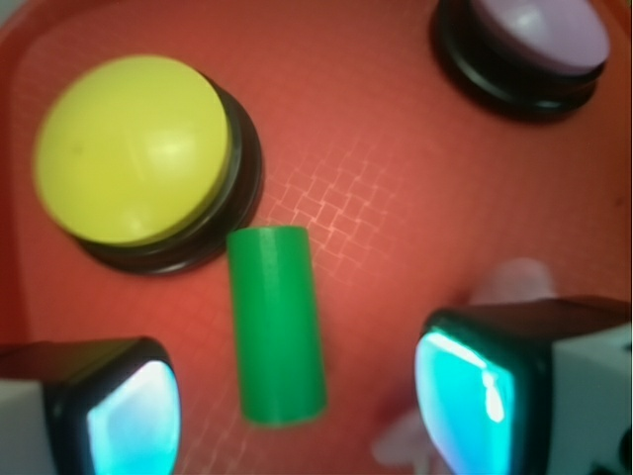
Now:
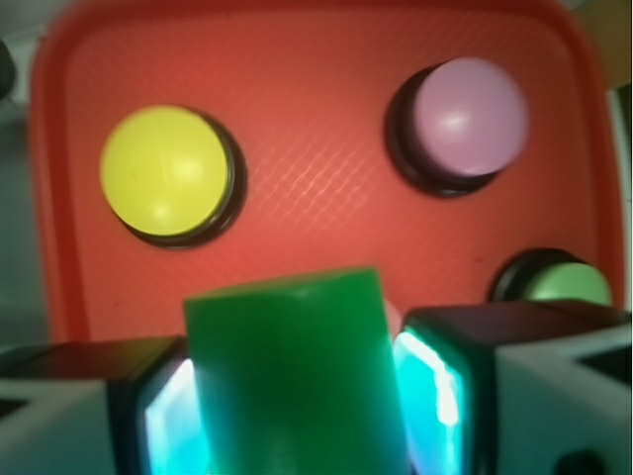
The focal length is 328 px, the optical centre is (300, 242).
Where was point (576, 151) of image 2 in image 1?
out of view
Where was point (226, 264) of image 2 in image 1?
hidden
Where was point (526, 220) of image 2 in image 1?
out of view
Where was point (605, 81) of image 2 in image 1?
out of view
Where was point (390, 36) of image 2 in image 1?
out of view
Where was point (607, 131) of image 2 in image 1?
out of view
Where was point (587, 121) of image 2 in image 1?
out of view
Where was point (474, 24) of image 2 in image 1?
out of view
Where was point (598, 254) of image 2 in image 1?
out of view
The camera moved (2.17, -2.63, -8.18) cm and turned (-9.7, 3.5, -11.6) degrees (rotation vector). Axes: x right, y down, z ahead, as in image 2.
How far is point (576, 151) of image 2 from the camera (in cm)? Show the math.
Match in image 1: out of view, so can't triangulate
Depth: about 23.1 cm
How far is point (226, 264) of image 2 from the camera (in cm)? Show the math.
Match in image 1: hidden, so can't triangulate
Depth: about 21.3 cm
